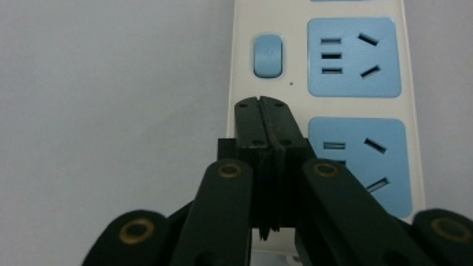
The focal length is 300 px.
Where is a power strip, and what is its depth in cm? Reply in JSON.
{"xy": [322, 52], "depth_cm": 11.9}
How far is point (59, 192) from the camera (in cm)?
15.0
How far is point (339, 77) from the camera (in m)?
0.12
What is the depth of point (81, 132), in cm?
15.7
